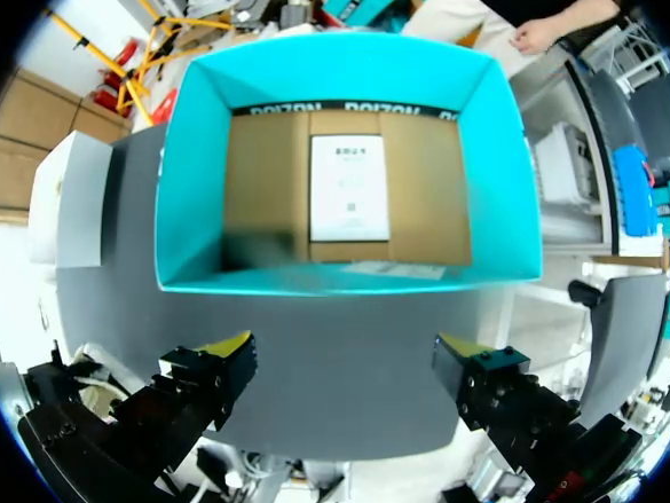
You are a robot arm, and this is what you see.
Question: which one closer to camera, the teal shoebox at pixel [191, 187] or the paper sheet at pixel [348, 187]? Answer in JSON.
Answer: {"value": "teal shoebox"}

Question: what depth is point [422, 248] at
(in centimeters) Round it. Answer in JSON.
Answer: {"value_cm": 34}

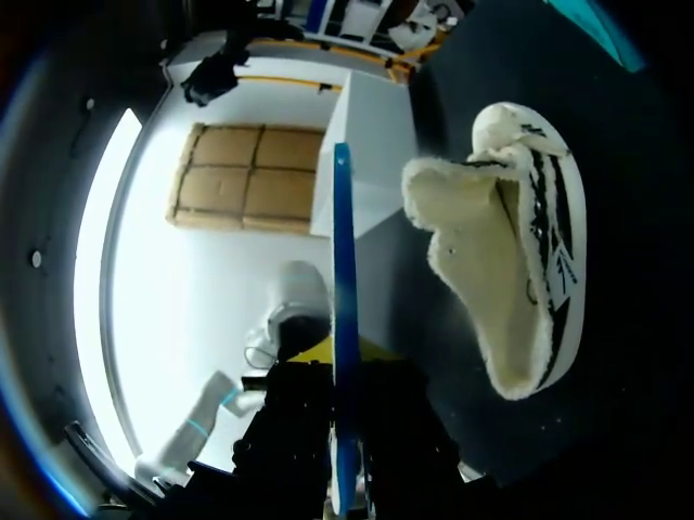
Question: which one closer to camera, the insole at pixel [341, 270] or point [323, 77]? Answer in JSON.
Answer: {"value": "insole at pixel [341, 270]"}

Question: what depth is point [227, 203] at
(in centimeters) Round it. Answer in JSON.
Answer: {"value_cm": 132}

